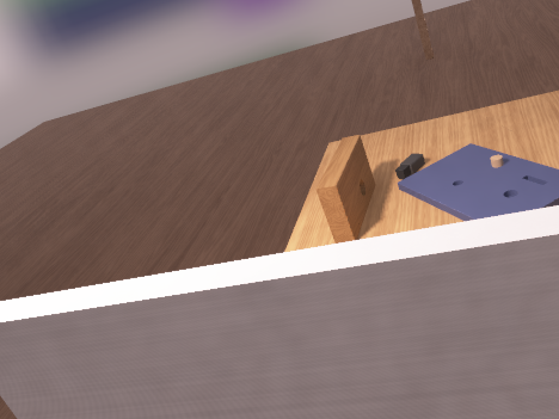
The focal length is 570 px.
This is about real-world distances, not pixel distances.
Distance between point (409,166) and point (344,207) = 165 mm
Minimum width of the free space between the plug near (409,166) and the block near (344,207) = 32 mm
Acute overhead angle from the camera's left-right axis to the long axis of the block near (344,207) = 71°
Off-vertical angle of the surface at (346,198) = 1°
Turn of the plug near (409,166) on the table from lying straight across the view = 44°
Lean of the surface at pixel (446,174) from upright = 90°
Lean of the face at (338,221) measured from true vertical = 0°
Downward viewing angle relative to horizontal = 25°
